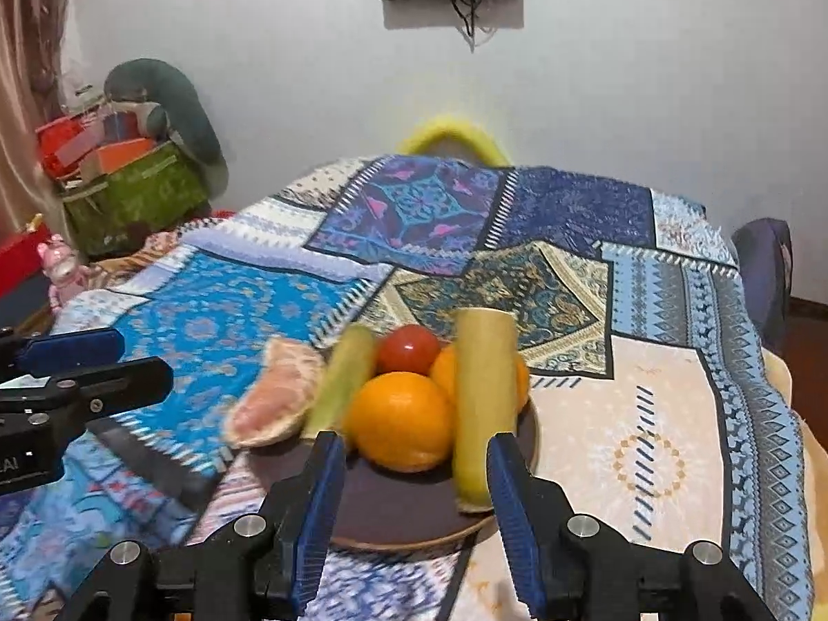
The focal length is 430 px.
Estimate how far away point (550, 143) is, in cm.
115.2
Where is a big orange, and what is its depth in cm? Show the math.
Position in the image: (399, 419)
Edges: (344, 422), (454, 422)
Size in pixels = 454 − 344 = 110 px
Real size ≈ 6.5 cm
Depth = focal length × real size / size in pixels = 430 × 6.5 / 110 = 25.4 cm
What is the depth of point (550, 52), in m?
0.966
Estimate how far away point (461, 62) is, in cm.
105.7
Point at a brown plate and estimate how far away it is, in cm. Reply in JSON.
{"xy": [388, 512], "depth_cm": 23.6}
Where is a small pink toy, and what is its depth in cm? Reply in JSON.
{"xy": [62, 266], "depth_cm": 71.6}
